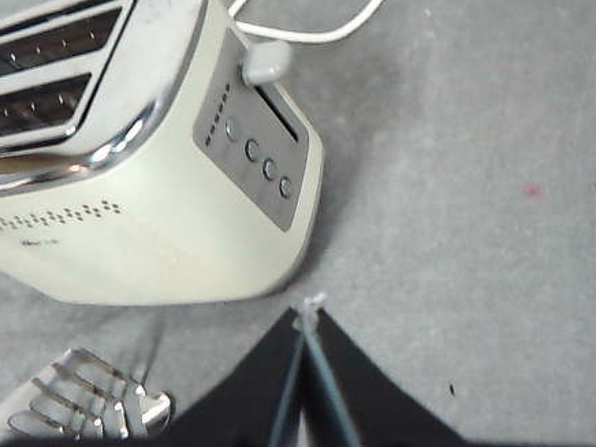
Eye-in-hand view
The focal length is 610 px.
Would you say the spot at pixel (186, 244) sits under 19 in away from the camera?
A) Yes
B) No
A) Yes
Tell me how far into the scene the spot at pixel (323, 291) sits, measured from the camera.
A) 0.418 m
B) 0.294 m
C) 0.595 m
A) 0.418 m
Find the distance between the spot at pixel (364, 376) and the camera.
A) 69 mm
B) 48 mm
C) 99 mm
C) 99 mm
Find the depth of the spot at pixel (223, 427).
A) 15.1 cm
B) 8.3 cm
B) 8.3 cm
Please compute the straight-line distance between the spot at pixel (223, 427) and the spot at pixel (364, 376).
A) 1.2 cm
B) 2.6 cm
B) 2.6 cm
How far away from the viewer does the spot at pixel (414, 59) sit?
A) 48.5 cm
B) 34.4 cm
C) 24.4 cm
A) 48.5 cm
